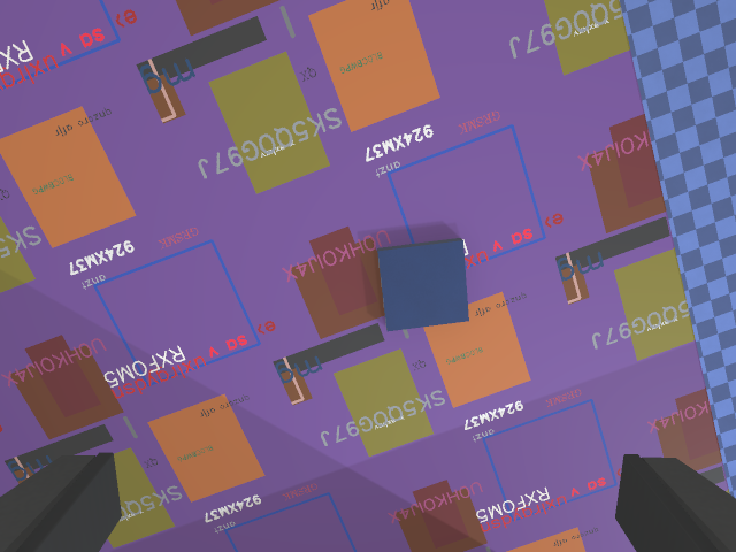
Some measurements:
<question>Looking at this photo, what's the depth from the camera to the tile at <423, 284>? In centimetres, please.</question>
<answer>35.5 centimetres</answer>
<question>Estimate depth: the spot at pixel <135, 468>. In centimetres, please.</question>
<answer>39.0 centimetres</answer>
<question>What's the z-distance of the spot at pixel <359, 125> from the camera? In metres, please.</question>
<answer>0.336 metres</answer>
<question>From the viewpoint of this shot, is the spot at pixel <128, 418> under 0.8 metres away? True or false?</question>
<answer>True</answer>
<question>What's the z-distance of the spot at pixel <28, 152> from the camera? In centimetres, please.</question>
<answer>33.1 centimetres</answer>
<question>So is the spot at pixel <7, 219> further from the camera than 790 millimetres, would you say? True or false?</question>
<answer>False</answer>
